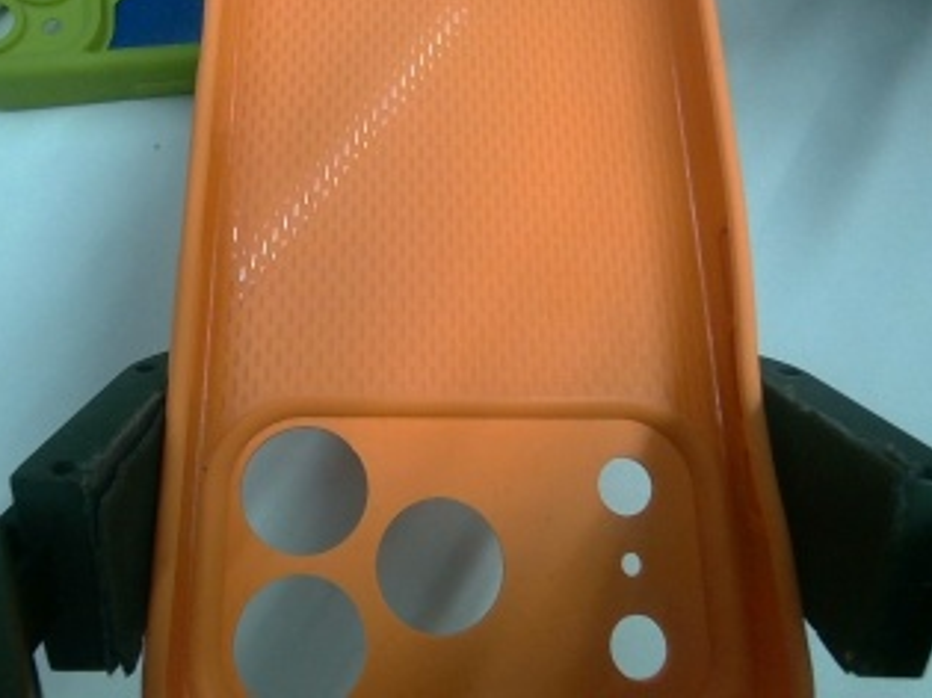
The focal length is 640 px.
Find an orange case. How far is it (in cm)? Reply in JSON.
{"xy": [466, 291], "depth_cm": 8.3}
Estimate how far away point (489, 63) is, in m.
0.092
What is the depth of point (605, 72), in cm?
9.2
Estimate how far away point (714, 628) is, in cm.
7.6
